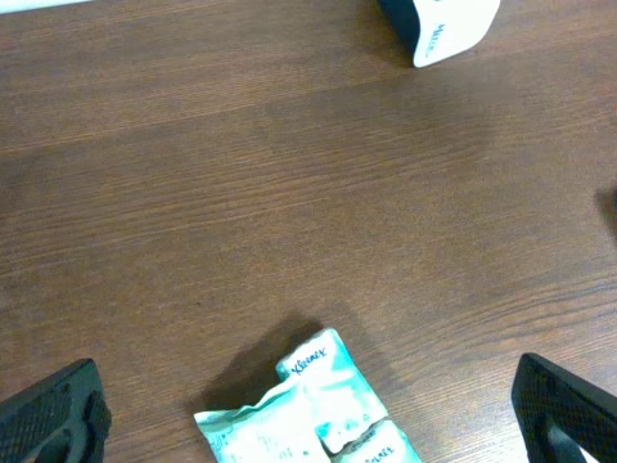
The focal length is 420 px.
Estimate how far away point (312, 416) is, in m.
0.298
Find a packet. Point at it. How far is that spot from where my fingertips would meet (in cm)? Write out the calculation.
Where the fingertips would meet: at (307, 380), depth ≈ 9.5 cm
Packet: at (345, 403), depth ≈ 30.1 cm
Forward = object depth - fingertip depth = 30.1 - 9.5 = 20.6 cm
Right of the fingertips ≈ 2.5 cm
Down from the fingertips ≈ 8.9 cm
Distance = √(forward² + right² + down²) = √(20.6² + 2.5² + 8.9²) = 22.6 cm
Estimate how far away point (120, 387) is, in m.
0.317
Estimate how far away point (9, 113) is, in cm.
36.9
